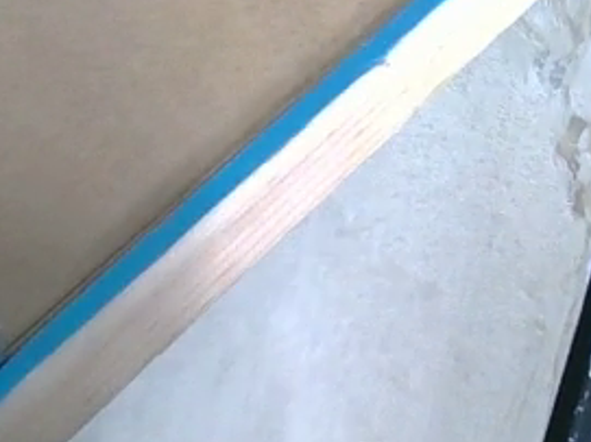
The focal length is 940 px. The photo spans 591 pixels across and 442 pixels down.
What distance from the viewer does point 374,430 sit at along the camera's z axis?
22.1 cm

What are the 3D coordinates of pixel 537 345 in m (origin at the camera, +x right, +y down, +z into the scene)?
(0.066, 0.034, 0.255)

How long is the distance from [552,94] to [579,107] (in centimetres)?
1.2

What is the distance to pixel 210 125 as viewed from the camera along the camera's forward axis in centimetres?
16.4

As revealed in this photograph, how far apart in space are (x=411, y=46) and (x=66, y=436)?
3.85 inches

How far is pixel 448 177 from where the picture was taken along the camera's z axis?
21.7 centimetres

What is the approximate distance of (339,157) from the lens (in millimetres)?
182

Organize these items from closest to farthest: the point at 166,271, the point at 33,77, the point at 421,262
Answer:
the point at 33,77
the point at 166,271
the point at 421,262

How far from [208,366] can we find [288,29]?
0.219 ft

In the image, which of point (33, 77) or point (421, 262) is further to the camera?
point (421, 262)

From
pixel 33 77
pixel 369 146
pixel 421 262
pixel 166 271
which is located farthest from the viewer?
pixel 421 262

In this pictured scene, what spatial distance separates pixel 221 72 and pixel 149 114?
0.051 ft

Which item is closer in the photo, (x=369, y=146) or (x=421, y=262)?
(x=369, y=146)

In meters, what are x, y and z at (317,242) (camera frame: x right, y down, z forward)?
(0.005, 0.005, 0.196)

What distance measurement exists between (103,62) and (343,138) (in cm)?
5.2

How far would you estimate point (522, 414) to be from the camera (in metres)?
0.259

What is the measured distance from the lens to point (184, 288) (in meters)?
0.168

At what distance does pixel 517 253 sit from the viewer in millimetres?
239

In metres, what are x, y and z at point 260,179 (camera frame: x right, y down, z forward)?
(-0.006, -0.007, 0.171)

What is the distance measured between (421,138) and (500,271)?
4.8 centimetres

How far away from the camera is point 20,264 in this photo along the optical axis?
0.485 feet

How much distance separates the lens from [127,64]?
152mm
